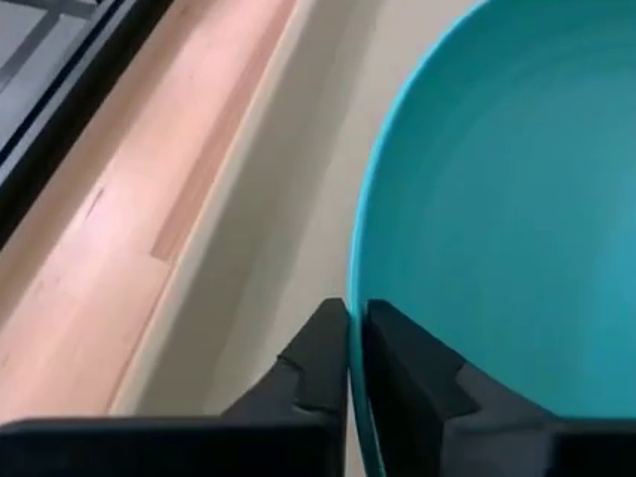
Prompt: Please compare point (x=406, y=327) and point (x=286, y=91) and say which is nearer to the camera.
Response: point (x=406, y=327)

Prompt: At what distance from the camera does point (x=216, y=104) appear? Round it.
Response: 0.23 m

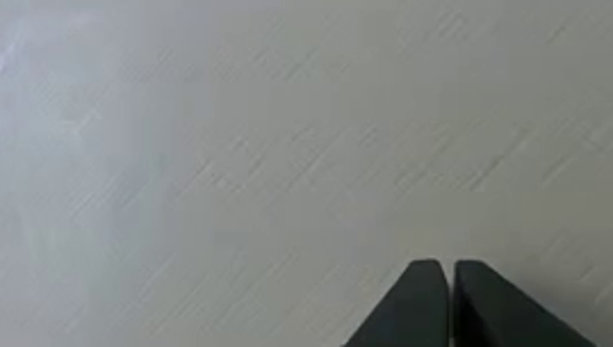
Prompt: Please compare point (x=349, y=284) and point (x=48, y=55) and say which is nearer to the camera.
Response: point (x=349, y=284)

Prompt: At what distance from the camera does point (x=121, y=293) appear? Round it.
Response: 0.14 m

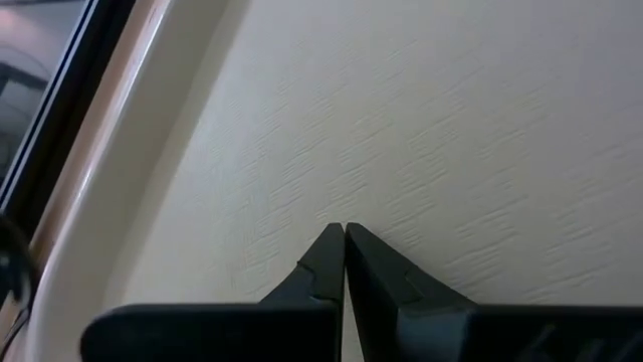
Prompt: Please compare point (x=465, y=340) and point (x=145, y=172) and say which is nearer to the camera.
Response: point (x=465, y=340)

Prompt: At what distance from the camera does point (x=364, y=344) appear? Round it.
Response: 0.08 m

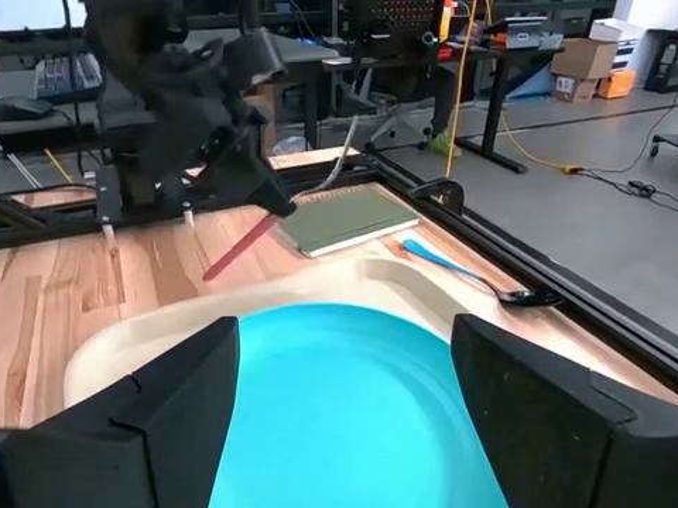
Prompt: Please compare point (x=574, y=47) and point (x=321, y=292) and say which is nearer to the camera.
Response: point (x=321, y=292)

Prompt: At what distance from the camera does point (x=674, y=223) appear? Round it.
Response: 2.69 m

